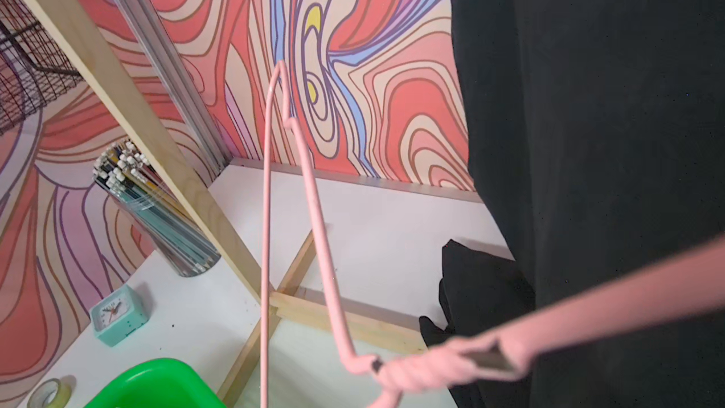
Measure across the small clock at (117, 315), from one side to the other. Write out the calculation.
Physical span ~ 6.4 cm
Edges: (105, 298), (130, 333)
Span in pixels = sqrt((130 - 105)**2 + (333 - 298)**2) = 43 px
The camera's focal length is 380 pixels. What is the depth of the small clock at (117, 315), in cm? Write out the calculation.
Distance from the camera = focal length * physical span / span in pixels = 380 * 6.4 / 43 = 56.6 cm
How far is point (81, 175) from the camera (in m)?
0.591
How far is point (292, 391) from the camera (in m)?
0.441
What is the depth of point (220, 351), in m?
0.494
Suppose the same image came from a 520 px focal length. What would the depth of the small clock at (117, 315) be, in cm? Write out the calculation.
Distance from the camera = focal length * physical span / span in pixels = 520 * 6.4 / 43 = 77.4 cm
